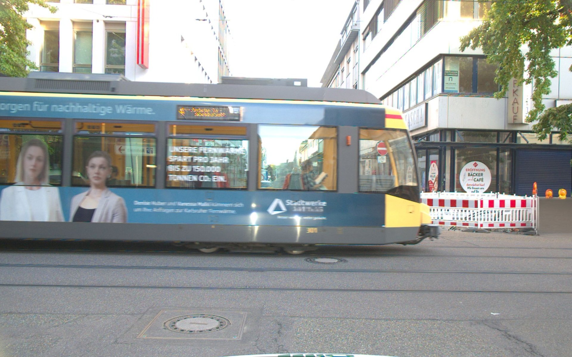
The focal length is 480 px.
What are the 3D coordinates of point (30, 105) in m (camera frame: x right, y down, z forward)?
(-5.02, -1.30, 9.29)

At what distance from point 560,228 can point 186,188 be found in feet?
40.2

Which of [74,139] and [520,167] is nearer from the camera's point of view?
[74,139]

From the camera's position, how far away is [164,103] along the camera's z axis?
370 inches

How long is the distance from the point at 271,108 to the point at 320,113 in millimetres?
972

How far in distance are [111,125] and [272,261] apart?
406 cm

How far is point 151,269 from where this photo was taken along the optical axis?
8.00m

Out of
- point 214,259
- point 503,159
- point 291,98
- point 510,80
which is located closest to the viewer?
point 214,259

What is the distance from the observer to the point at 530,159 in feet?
69.9

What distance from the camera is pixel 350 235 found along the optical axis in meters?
9.51

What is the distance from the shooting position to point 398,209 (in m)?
9.67

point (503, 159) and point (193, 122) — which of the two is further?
point (503, 159)

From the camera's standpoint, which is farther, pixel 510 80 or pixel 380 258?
pixel 510 80

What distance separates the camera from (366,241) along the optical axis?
31.4 feet

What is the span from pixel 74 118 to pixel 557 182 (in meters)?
20.1

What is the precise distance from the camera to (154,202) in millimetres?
9359

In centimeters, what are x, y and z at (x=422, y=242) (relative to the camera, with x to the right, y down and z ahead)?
(295, 144, 1077)

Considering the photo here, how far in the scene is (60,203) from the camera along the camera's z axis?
30.3 ft

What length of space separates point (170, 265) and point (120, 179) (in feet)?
6.83

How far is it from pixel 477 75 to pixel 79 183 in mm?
21457

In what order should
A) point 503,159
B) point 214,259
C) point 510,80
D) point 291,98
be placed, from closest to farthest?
point 214,259
point 291,98
point 510,80
point 503,159

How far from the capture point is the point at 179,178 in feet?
30.7

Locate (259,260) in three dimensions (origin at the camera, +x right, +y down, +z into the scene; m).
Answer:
(-0.58, 1.51, 9.03)
